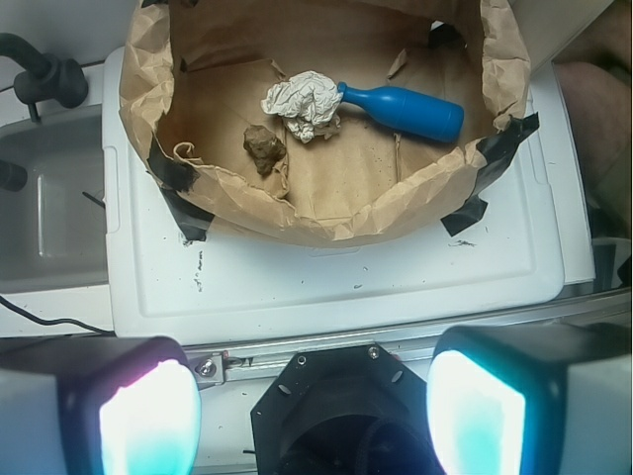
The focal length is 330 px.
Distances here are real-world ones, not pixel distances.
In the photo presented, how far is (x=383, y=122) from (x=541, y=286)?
0.663ft

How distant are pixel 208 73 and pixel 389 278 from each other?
0.255 meters

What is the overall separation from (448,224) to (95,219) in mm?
427

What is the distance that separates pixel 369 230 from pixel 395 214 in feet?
0.054

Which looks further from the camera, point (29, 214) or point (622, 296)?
point (29, 214)

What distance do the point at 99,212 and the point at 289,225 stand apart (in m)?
0.368

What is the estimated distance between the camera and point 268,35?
0.291m

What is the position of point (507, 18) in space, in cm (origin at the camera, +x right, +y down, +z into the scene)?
(12.1, -13.1, 17.4)

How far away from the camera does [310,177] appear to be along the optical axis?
0.968ft

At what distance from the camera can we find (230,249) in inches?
11.47

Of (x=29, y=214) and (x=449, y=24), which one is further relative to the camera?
(x=29, y=214)

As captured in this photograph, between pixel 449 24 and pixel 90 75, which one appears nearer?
pixel 449 24

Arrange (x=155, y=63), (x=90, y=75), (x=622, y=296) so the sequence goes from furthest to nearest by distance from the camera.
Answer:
(x=90, y=75) → (x=622, y=296) → (x=155, y=63)

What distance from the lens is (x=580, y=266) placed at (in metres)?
0.279

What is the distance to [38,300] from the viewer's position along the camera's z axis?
343 mm

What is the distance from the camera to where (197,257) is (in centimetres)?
29.2

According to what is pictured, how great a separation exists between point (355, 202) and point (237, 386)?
0.193m

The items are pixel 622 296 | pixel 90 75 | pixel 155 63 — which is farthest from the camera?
pixel 90 75

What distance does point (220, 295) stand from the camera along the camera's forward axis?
0.946 ft

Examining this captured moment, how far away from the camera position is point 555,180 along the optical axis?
28.6 centimetres

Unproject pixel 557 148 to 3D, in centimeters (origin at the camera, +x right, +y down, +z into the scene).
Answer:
(24.2, -8.8, 28.9)

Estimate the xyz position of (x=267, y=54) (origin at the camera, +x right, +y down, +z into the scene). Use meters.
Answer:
(-0.032, -0.177, 0.302)

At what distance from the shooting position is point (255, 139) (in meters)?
0.266
